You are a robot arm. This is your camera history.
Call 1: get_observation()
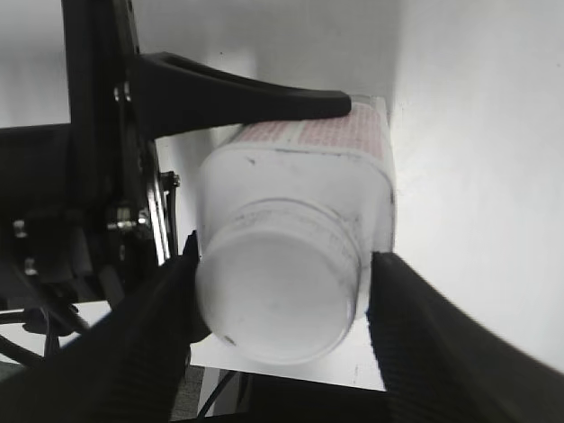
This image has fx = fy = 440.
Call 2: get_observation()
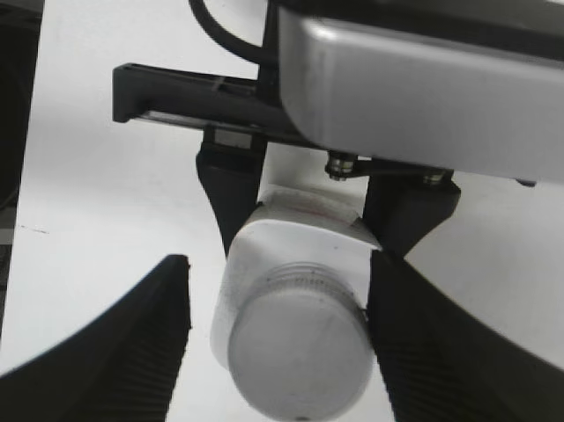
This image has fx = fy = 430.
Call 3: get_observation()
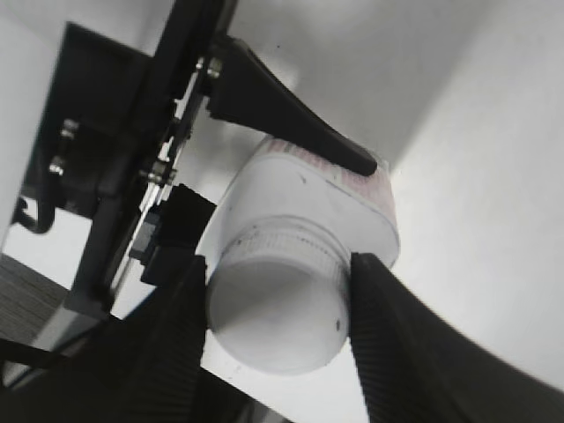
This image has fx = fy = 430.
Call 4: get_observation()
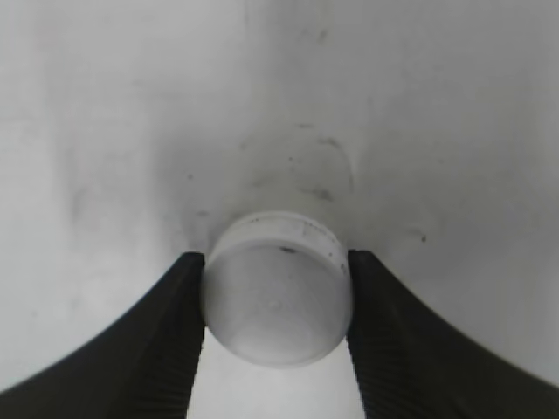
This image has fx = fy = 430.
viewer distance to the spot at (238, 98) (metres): 0.107
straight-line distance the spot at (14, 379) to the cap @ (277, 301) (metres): 0.104
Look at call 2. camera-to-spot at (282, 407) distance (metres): 0.114
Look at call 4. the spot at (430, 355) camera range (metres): 0.072
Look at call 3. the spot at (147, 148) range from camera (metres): 0.134
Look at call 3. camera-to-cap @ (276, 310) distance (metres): 0.107
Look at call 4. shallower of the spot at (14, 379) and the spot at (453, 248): spot at (453, 248)
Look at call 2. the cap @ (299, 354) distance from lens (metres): 0.111
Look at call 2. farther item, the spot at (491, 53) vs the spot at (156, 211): spot at (156, 211)
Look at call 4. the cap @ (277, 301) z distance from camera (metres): 0.103
